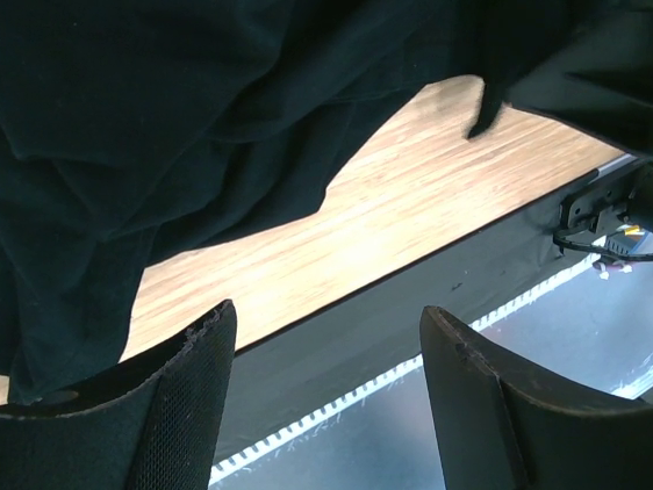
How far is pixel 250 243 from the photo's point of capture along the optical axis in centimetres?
28.9

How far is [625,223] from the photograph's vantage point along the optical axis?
1.453 feet

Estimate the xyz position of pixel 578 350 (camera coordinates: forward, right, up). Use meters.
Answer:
(0.585, 0.332, -0.139)

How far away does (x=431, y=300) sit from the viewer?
15.53 inches

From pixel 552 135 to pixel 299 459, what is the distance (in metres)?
0.364

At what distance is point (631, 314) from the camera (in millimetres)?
602

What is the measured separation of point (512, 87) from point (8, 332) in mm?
297

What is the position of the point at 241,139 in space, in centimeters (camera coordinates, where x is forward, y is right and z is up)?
(21.4, -3.9, 4.9)

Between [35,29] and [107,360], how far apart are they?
5.82 inches

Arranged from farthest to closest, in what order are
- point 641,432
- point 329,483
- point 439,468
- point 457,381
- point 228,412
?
point 439,468 > point 329,483 > point 228,412 > point 457,381 > point 641,432

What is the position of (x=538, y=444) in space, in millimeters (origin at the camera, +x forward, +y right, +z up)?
(64, 30, -29)

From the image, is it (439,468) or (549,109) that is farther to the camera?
(439,468)

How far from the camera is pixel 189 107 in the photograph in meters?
0.180

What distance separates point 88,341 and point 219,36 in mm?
150

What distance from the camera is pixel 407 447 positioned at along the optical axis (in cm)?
51.4

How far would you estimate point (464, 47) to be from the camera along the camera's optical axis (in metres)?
0.261

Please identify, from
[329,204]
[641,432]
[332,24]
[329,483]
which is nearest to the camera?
[641,432]

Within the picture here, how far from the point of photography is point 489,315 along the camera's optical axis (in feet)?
1.465

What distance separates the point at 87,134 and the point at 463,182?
26.3 cm

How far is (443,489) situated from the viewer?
2.024 feet

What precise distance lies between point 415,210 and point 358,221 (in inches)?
1.89

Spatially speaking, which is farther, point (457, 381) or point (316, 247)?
point (316, 247)
